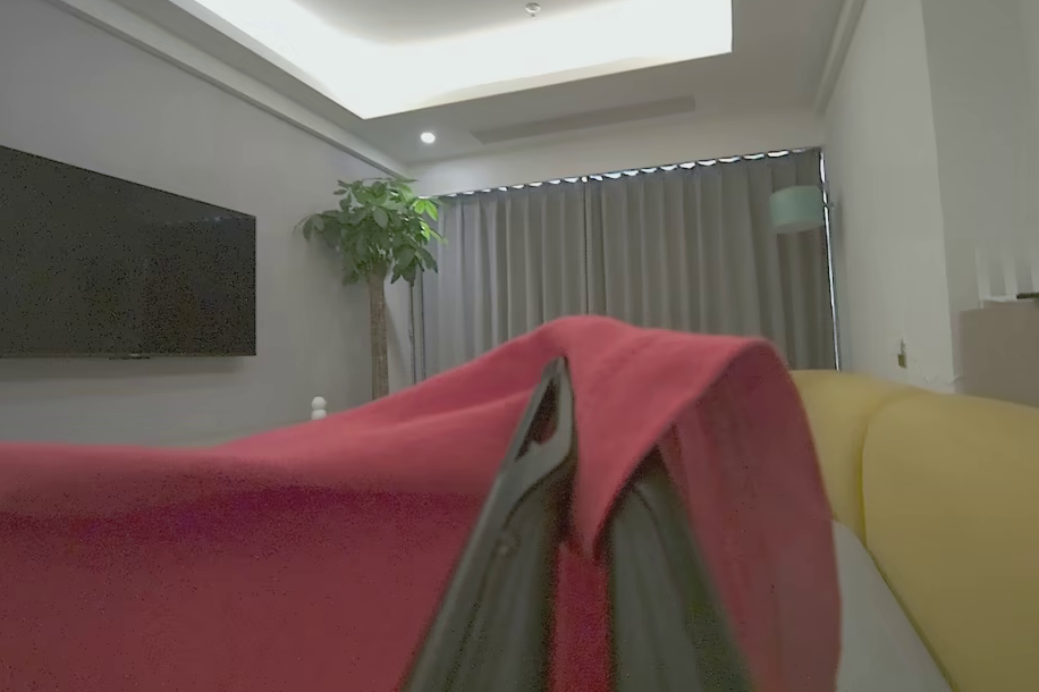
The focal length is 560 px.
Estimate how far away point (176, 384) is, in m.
2.432
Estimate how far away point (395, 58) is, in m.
3.146
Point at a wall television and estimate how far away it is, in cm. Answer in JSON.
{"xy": [95, 255], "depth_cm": 205.9}
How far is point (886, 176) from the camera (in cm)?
216.4
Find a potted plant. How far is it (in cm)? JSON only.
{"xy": [376, 238], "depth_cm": 331.8}
